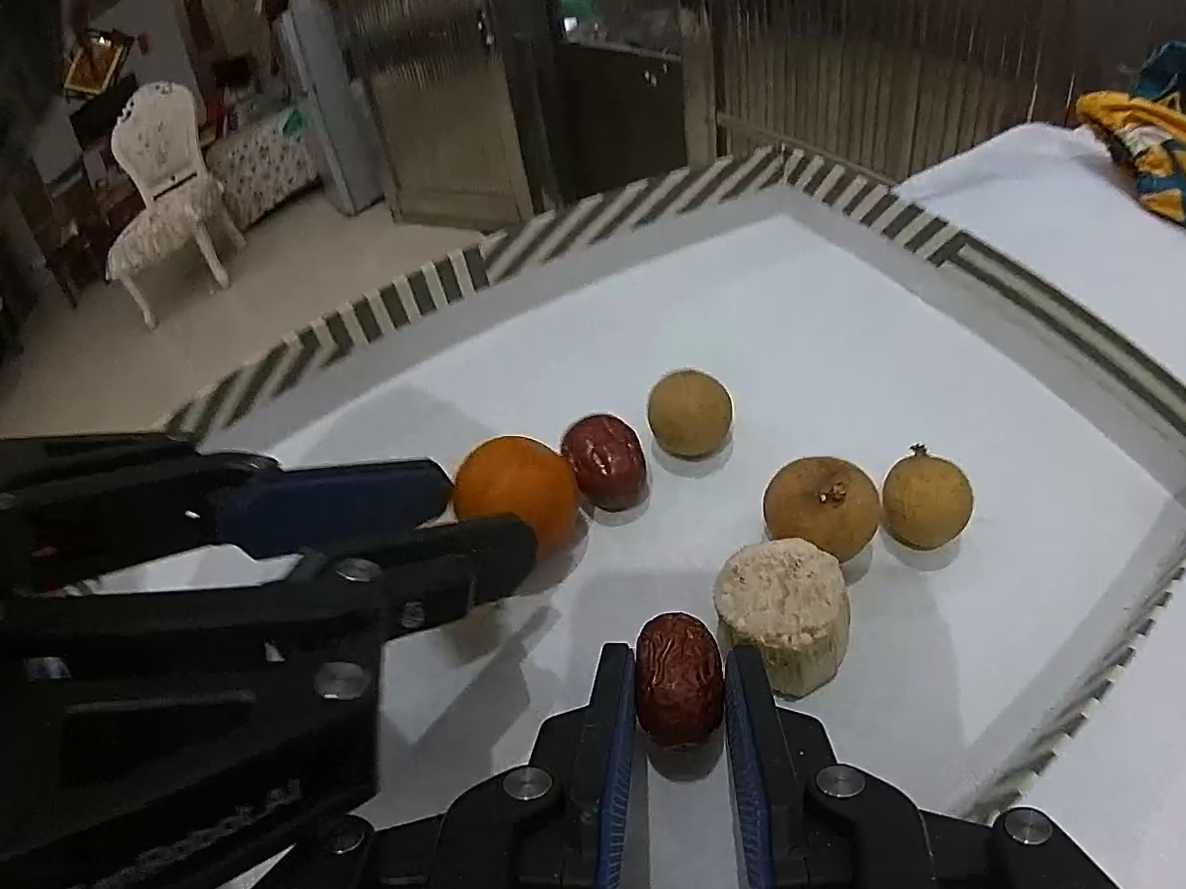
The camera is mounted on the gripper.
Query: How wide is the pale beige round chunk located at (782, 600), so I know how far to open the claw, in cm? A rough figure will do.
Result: 3 centimeters
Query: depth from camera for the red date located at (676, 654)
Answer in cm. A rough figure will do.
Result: 12 centimeters
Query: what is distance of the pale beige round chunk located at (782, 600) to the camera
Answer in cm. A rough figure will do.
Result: 13 centimeters
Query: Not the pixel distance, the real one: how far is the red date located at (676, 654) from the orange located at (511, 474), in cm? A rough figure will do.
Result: 6 centimeters
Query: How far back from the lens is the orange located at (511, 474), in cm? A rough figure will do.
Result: 14 centimeters
